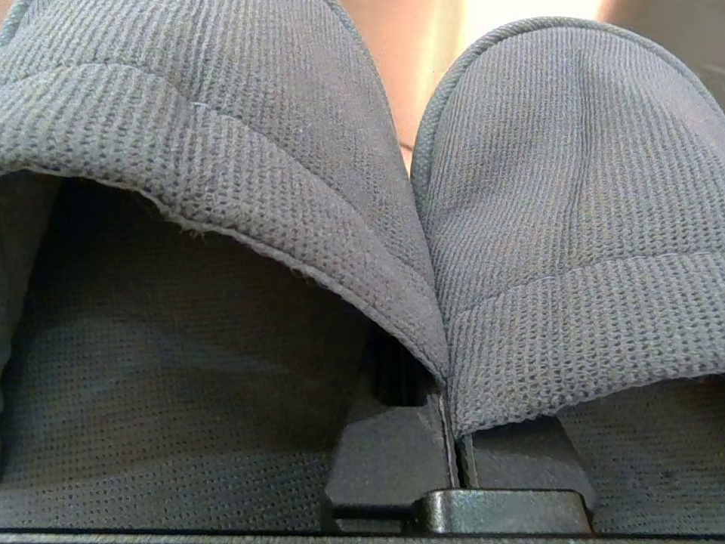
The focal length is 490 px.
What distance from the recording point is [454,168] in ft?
0.42

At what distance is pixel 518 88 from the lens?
12.7cm

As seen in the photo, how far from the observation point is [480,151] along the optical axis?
12.5 cm

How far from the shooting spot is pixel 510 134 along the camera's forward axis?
0.12 metres
